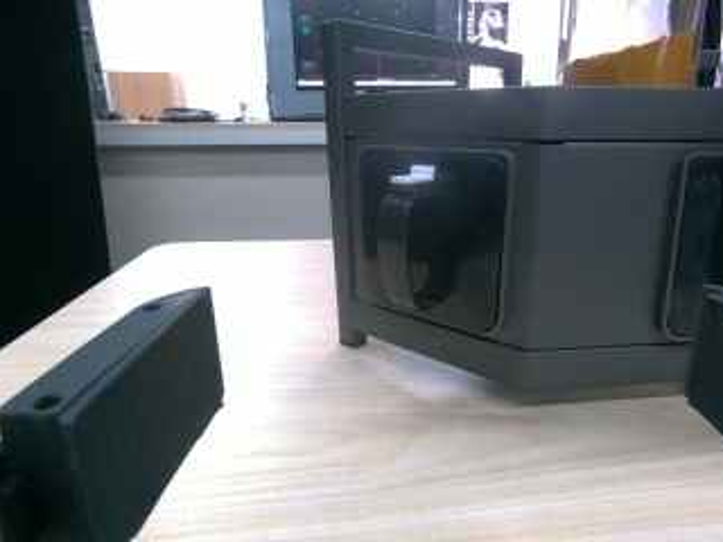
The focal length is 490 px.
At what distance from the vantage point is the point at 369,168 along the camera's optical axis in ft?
0.908

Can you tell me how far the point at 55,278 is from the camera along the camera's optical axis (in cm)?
132.6

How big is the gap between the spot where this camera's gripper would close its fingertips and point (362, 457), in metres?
0.134

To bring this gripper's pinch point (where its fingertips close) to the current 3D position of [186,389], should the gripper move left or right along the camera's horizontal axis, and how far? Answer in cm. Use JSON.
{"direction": "left", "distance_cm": 5.1}

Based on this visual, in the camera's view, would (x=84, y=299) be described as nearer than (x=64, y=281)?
Yes

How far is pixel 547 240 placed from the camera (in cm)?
21.9

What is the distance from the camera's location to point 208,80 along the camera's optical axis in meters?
3.655

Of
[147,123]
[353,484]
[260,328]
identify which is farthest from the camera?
[147,123]

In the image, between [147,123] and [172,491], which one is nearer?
[172,491]

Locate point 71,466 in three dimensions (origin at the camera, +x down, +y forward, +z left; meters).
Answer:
(0.024, 0.064, 0.036)

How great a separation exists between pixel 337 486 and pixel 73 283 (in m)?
1.358

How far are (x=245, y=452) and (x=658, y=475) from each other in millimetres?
182

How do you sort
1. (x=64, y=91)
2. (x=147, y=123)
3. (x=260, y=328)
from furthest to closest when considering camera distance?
(x=147, y=123), (x=64, y=91), (x=260, y=328)

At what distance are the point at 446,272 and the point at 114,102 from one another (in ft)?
12.547

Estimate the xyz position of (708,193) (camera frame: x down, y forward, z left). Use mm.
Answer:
(-36, 213, -161)

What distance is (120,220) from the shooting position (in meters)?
1.594

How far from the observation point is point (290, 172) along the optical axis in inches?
62.67

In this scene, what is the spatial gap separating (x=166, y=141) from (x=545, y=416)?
1.518 metres

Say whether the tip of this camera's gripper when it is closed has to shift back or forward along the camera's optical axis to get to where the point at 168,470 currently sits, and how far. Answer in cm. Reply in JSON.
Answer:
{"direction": "back", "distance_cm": 2.8}

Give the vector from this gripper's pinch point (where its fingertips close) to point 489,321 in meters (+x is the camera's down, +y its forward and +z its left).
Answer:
(0.018, 0.130, -0.045)

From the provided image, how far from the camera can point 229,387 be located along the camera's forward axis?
0.943 feet

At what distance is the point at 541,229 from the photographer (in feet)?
0.715

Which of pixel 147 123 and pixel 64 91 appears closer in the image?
pixel 64 91

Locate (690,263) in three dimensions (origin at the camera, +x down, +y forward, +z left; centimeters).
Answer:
(-0.4, 22.2, -15.8)

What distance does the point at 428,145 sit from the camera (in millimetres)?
250

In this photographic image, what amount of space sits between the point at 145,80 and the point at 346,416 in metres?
3.794

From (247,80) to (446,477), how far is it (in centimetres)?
379.3
